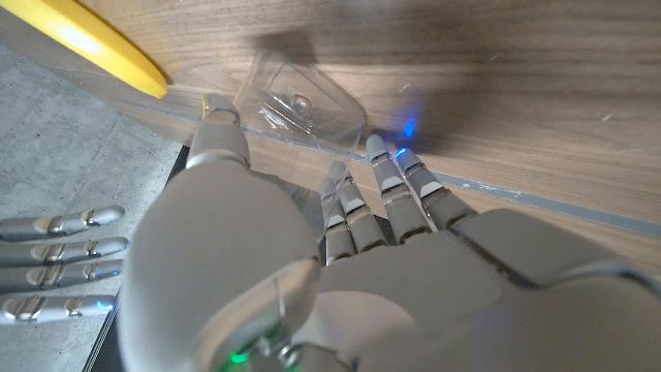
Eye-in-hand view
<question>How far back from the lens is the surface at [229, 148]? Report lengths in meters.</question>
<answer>Depth: 0.087 meters.</answer>
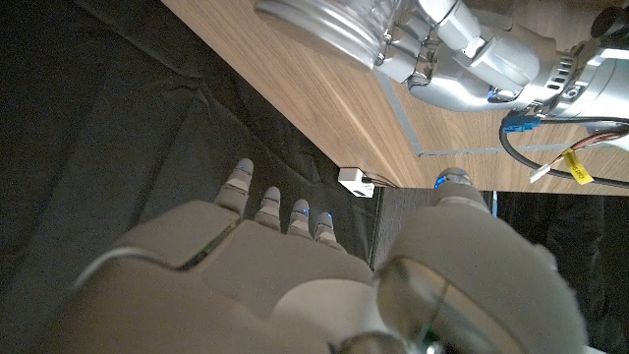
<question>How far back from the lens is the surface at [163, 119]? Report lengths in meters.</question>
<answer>Depth: 0.320 meters.</answer>
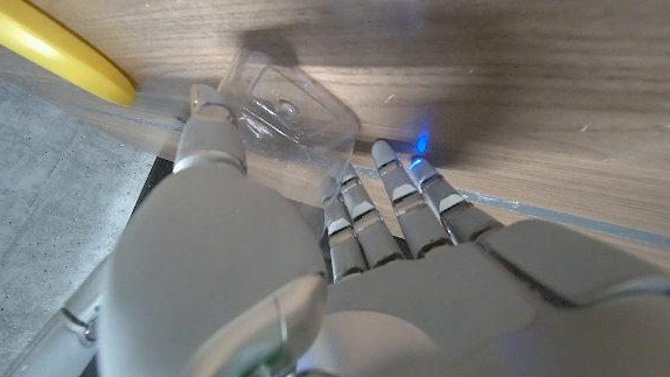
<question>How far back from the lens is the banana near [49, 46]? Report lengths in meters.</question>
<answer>Depth: 0.194 meters.</answer>
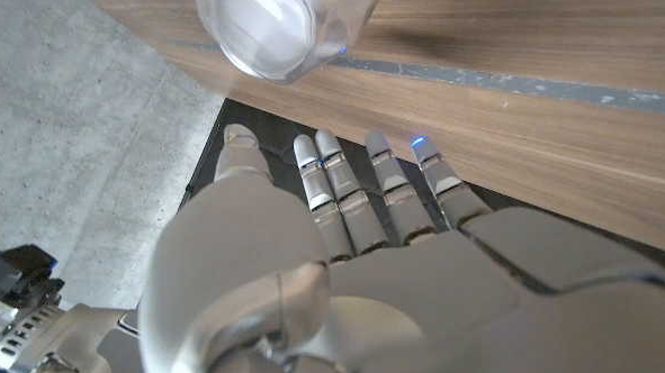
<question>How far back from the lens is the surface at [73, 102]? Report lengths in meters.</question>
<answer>Depth: 0.628 meters.</answer>
